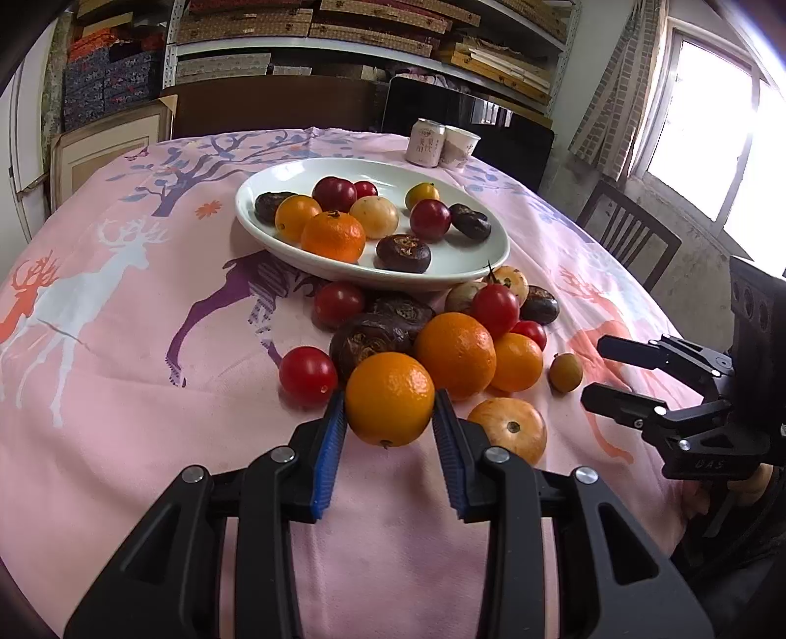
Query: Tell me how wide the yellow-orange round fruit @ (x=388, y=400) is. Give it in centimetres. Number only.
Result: 3.3
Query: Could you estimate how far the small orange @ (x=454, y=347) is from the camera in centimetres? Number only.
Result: 14.2
